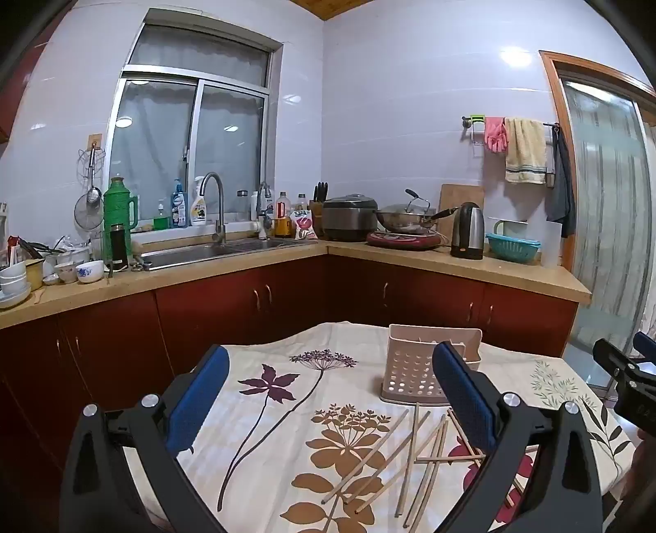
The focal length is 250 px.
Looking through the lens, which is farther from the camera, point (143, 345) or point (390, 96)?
point (390, 96)

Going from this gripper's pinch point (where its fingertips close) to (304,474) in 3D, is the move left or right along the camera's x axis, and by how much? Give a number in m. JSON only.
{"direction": "left", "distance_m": 0.036}

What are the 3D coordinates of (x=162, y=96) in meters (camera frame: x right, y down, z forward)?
(-1.009, -1.084, 0.961)

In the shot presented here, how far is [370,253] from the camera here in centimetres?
103.9

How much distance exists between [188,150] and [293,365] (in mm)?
1336

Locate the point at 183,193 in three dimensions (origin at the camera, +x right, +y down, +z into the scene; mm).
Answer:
(-764, -433, 1109)

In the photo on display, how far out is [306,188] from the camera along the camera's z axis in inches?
69.72

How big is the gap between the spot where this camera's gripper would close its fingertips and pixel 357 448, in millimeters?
320

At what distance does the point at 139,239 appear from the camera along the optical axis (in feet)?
3.169

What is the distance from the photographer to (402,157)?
1.403m

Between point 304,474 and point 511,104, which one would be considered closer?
point 304,474

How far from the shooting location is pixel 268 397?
44.8cm

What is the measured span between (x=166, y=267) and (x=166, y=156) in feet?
2.987

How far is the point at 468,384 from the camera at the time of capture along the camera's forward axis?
2.98 inches

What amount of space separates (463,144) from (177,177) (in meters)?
1.657

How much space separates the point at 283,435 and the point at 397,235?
3.158 feet

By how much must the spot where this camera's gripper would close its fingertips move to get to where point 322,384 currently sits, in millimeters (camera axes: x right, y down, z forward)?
(-14, 196, 369)

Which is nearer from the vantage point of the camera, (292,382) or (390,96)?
(292,382)

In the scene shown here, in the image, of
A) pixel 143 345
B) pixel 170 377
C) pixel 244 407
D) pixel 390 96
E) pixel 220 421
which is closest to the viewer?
pixel 220 421

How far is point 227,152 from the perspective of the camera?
141.3 cm

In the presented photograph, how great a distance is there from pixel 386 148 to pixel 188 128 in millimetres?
1265

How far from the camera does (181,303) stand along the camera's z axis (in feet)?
2.276

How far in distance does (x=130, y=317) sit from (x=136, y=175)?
3.174 ft

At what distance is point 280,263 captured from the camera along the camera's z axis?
988 mm

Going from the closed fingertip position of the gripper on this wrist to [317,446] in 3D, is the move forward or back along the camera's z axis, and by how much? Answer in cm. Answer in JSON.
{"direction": "forward", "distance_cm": 20.8}

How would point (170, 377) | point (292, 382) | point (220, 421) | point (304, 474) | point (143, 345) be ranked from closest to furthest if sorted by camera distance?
point (304, 474)
point (220, 421)
point (292, 382)
point (143, 345)
point (170, 377)

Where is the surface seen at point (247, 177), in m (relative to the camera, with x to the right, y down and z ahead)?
(-0.559, -0.672, 1.559)
